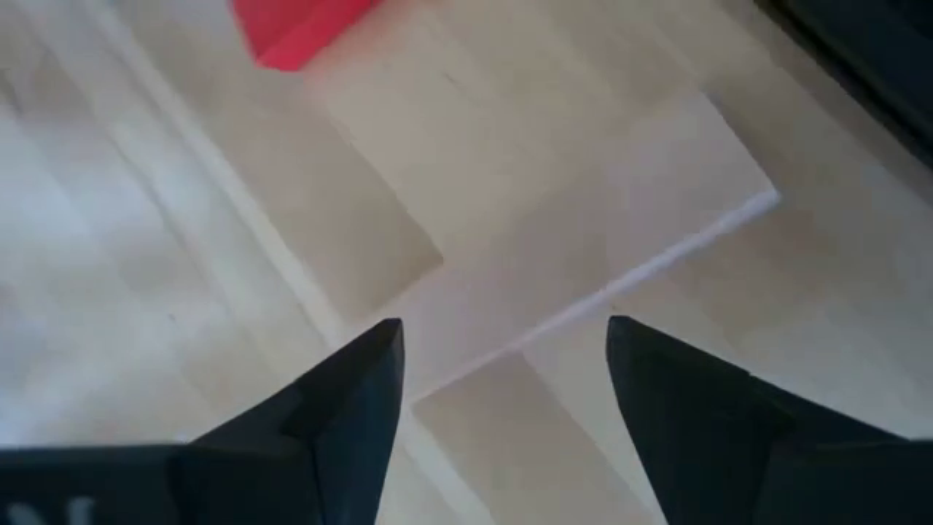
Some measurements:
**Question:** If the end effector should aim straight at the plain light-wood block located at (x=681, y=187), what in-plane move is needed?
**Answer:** 4.1 cm right and 3.2 cm up.

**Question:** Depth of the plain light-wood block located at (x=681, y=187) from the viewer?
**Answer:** ~11.3 cm.

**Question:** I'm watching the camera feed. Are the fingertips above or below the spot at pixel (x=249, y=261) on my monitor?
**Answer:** Below.

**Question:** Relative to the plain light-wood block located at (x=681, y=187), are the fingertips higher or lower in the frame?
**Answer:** Lower.

